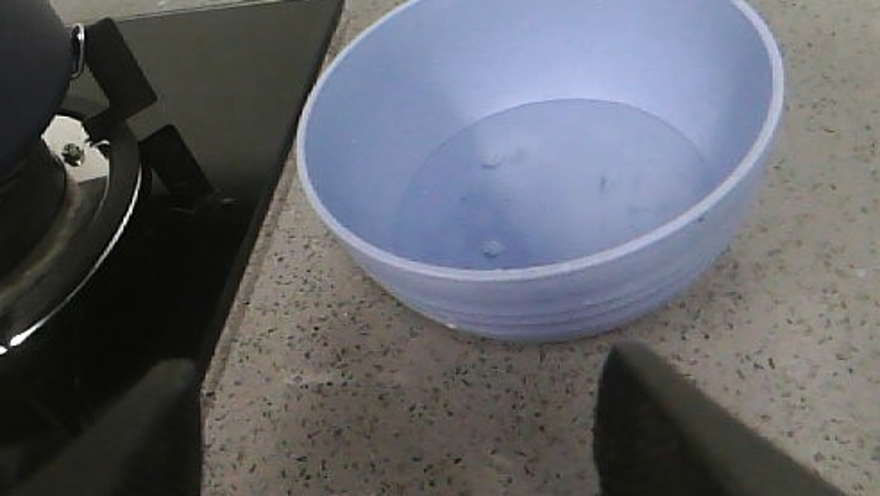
Input: Lateral shift needed to align the end effector with the light-blue bowl at [535, 147]? Reply in plain English.
Output: In the left-right direction, the light-blue bowl at [535, 147] is displaced from the claw by 2.1 inches right.
Input: How far past the fingertips, in the pointing direction, is the light-blue bowl at [535, 147]? Reply in plain English.
Output: In the pointing direction, the distance still to close between the jaws and the light-blue bowl at [535, 147] is 8.6 inches.
